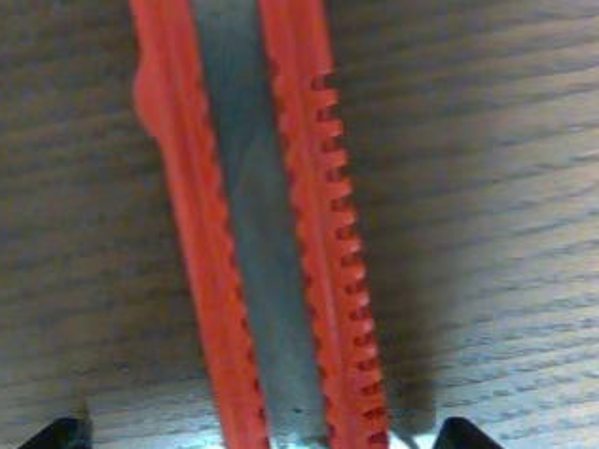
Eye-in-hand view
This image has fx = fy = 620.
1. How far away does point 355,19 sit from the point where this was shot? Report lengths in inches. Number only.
3.5
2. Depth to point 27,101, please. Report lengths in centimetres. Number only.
8.5
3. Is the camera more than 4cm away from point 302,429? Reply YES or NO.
YES
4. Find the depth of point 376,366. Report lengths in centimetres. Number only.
9.0
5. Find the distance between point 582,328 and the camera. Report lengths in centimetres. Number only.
10.3
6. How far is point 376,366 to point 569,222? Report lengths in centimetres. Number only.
3.8
